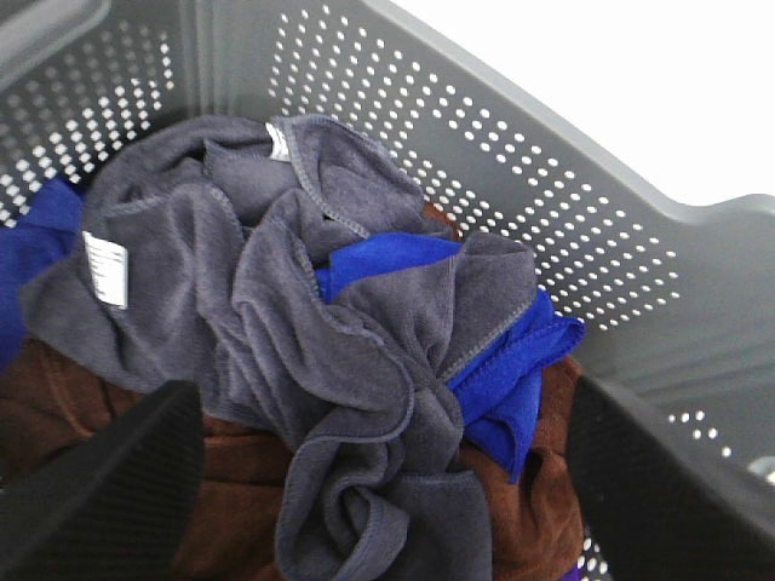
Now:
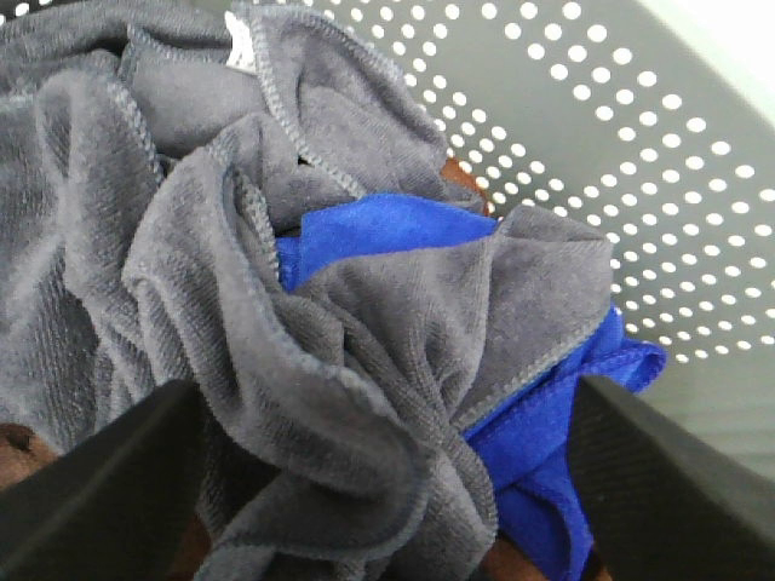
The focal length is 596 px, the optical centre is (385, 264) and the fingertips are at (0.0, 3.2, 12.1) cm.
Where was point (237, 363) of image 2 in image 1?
[303, 345]
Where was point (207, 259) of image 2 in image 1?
[278, 287]
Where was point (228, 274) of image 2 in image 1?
[295, 293]
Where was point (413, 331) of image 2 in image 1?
[406, 320]
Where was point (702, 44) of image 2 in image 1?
[561, 129]
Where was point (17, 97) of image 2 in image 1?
[150, 199]
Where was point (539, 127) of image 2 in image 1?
[480, 179]
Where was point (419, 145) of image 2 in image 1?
[404, 197]
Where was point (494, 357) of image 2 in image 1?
[461, 333]
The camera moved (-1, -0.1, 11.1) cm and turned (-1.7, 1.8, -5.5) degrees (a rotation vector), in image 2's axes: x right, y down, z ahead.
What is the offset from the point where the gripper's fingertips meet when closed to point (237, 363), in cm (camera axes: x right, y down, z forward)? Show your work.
Match in image 1: (303, 345)
Lens distortion: small
Corrected for the turn = (303, 345) rotated by (1.7, -1.8, 5.5) degrees = (278, 318)
Disparity in y = 318 - 363 = -45 px
Pixels from centre = 318 - 264 = 54 px
Depth = (focal length × move down - pixels from centre × move ahead) / disparity = (596 × (-0.1) - 54 × 11.1) / (-45) = (-59.6 - 599.4) / (-45) = -659 / (-45) = 14.6 cm
Right of the camera = (x - centre x) × depth / focal length = (237 - 385) × 14.6 / 596 = -3.6 cm
Down from the camera = (y - centre y) × depth / focal length = (363 - 264) × 14.6 / 596 = 2.4 cm
From the fingertips = (right, down, depth) - fingertips = (-3.6, 2.4, 14.6) - (0.0, 3.2, 12.1) = (-3.6, -0.8, 2.5) cm
Between the fingers? no
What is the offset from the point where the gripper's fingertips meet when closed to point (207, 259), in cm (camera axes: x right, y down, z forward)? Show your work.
Match in image 1: (278, 287)
Lens distortion: small
Corrected for the turn = (278, 287) rotated by (1.7, -1.8, 5.5) degrees = (258, 258)
Disparity in x = 258 - 207 = 51 px
Pixels from centre = 258 - 385 = -127 px
Depth = (focal length × move right - pixels from centre × move ahead) / disparity = (596 × (-1) - (-127) × 11.1) / 51 = (-596 - (-1409.7)) / 51 = 813.7 / 51 = 16.0 cm
Right of the camera = (x - centre x) × depth / focal length = (207 - 385) × 16.0 / 596 = -4.8 cm
Down from the camera = (y - centre y) × depth / focal length = (259 - 264) × 16.0 / 596 = -0.1 cm
From the fingertips = (right, down, depth) - fingertips = (-4.8, -0.1, 16.0) - (0.0, 3.2, 12.1) = (-4.8, -3.3, 3.9) cm
Between the fingers? no
